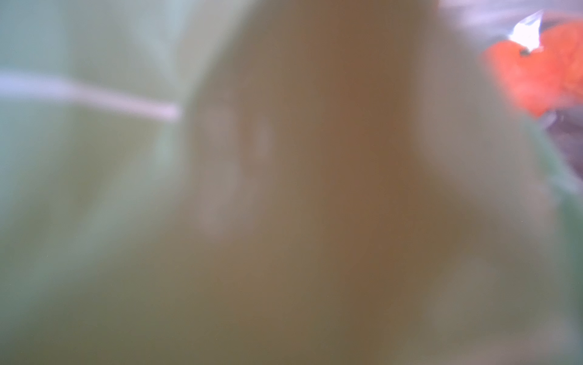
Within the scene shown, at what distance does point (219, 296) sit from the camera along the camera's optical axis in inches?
1.63

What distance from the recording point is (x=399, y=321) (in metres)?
0.04

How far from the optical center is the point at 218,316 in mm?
40

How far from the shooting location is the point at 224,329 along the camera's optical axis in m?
0.04

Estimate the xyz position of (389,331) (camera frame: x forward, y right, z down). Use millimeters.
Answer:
(41, 20, 29)

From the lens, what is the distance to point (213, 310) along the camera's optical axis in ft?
0.13

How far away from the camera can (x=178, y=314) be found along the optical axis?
4.0 centimetres

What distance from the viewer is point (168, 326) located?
0.04 meters

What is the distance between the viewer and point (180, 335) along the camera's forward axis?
63mm

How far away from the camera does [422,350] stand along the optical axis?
45mm
